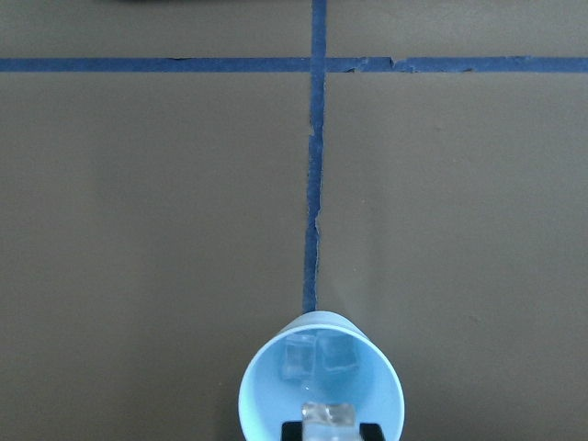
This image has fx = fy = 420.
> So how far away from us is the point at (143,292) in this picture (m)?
About 0.291 m.
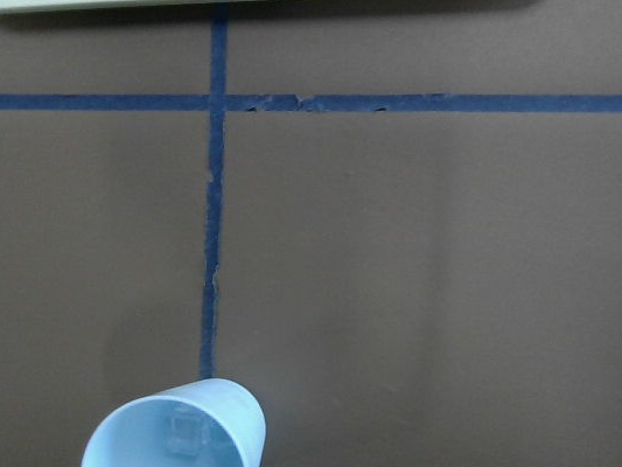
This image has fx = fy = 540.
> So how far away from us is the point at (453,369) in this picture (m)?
About 0.301 m.
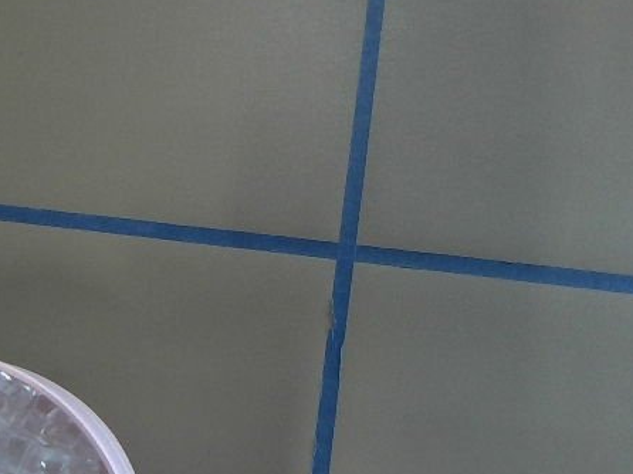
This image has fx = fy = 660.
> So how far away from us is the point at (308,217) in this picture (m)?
About 0.387 m.
